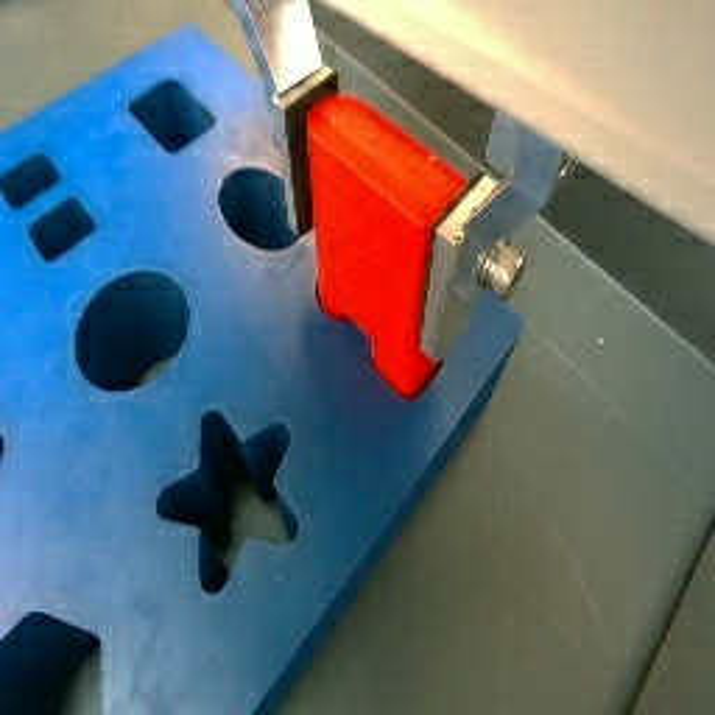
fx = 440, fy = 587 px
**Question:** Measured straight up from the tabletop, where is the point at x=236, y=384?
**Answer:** 5.5 centimetres

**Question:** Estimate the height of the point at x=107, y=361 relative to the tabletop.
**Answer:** 3.4 centimetres

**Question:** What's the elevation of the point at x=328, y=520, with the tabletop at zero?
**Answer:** 5.4 centimetres

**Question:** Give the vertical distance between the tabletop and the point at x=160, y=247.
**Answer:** 5.5 centimetres

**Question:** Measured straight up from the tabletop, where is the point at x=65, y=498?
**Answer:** 5.4 centimetres

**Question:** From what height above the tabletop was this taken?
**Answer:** 18.8 centimetres

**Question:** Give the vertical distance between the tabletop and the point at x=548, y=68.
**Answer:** 14.8 centimetres

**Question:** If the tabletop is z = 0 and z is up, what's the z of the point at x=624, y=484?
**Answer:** 0.0 centimetres

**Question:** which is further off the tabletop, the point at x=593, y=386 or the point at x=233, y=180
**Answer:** the point at x=233, y=180

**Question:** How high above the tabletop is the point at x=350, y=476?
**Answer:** 5.4 centimetres

